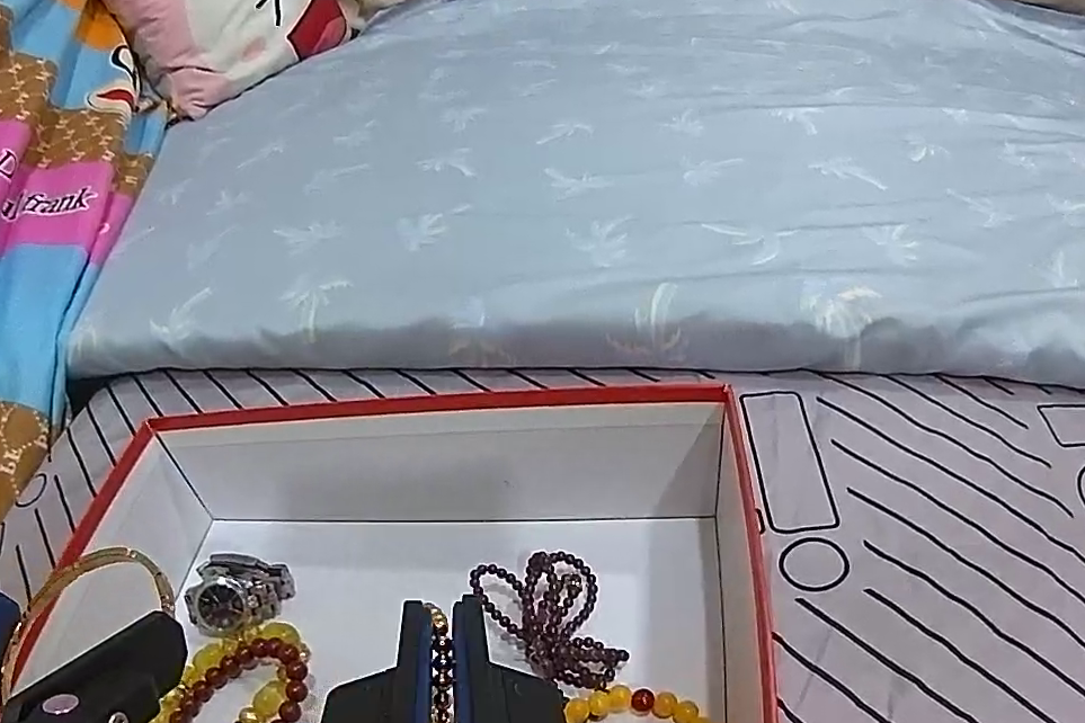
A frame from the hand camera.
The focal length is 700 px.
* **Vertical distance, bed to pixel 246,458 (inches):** 1.5
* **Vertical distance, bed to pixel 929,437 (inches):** 0.0
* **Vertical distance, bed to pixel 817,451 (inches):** 0.0
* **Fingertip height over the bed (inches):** 3.9
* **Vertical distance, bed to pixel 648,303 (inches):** 1.2
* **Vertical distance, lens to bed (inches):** 8.4
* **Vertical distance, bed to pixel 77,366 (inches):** 0.8
